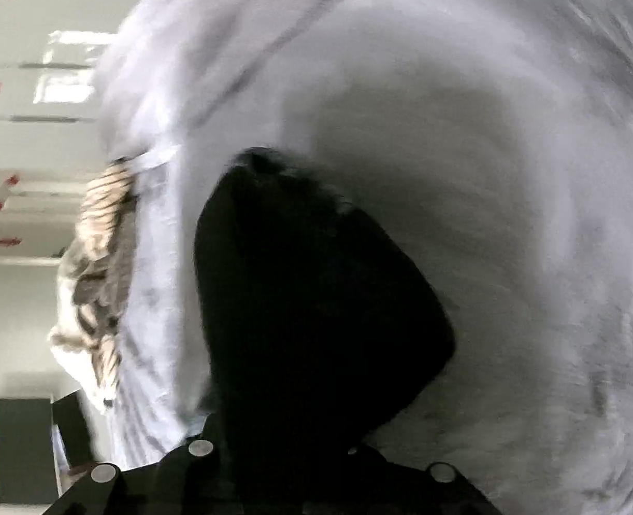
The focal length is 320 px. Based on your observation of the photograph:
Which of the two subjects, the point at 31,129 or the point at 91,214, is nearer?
the point at 91,214

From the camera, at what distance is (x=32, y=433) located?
44.23 inches

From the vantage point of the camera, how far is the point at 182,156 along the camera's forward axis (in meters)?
0.324

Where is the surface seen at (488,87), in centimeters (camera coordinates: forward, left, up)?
(8.5, -5.9, 5.9)

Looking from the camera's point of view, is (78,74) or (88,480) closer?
(88,480)

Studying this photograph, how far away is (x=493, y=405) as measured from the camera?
0.080m

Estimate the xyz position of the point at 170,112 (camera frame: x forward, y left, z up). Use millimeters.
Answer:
(330, 166, 182)

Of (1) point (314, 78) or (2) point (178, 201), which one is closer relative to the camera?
(1) point (314, 78)

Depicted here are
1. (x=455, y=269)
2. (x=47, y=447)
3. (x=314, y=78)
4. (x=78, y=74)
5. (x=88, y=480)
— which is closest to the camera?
(x=88, y=480)

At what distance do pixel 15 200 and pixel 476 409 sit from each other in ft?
12.999

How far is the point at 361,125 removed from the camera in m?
0.130

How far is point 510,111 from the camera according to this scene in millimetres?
80

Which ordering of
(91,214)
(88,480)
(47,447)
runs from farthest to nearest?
(47,447) > (91,214) > (88,480)

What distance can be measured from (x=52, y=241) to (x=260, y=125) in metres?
2.841

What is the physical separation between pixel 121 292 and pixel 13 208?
122.62 inches

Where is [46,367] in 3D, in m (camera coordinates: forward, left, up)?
(1.527, 1.860, -0.700)

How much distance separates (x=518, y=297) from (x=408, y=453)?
67 millimetres

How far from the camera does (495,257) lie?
8.6cm

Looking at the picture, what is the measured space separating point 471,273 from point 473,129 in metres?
0.047

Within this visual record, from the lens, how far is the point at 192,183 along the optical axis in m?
0.286

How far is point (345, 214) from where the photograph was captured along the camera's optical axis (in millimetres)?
122

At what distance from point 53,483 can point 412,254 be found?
2.102 metres

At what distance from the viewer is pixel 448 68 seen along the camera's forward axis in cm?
9.6
